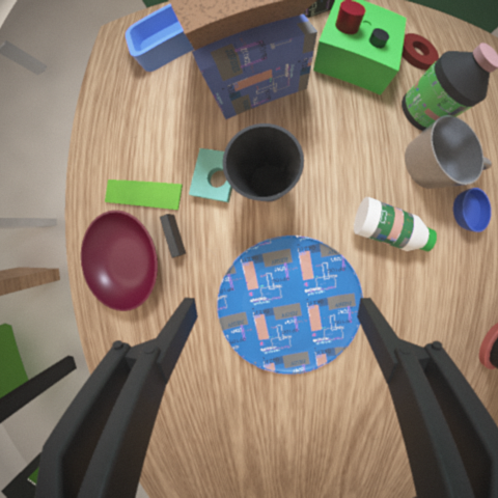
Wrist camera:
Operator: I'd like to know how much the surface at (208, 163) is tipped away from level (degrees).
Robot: 1
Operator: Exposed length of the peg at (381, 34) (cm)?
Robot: 1.8
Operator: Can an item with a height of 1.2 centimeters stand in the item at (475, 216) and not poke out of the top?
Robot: Yes.
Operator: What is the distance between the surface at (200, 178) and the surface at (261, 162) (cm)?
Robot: 7.8
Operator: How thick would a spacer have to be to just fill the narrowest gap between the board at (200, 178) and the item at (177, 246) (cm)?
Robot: 3.5
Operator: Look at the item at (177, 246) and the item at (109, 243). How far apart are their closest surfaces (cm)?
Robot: 1.6
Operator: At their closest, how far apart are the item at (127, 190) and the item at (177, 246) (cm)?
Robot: 0.6
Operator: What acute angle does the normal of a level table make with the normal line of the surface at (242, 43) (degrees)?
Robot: 0
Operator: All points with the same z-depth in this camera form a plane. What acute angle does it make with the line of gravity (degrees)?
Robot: 81
